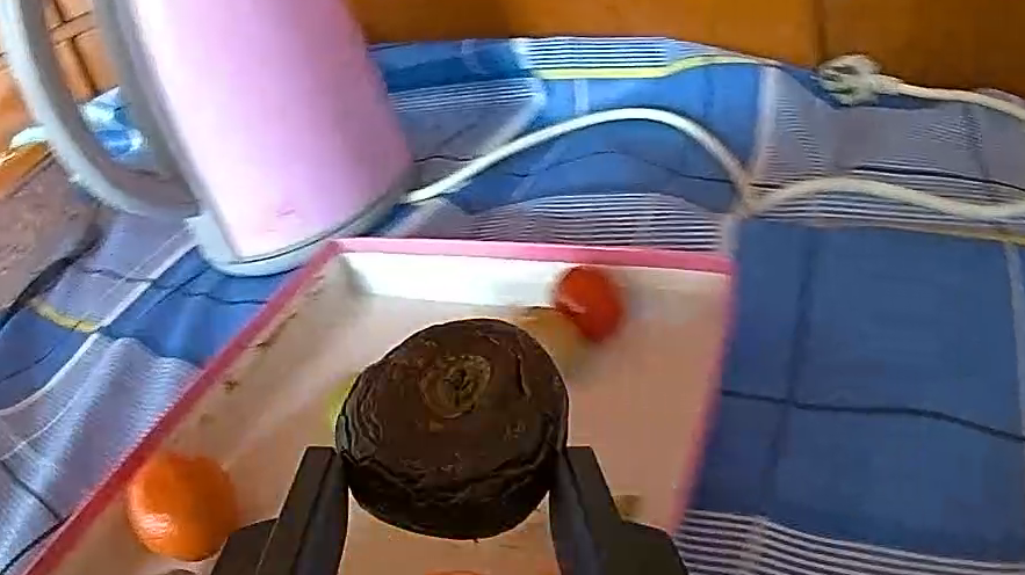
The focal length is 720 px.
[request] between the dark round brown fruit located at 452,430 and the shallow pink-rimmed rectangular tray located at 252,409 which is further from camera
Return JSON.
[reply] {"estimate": "shallow pink-rimmed rectangular tray"}
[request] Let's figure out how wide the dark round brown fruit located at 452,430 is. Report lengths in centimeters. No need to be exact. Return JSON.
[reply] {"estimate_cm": 4}
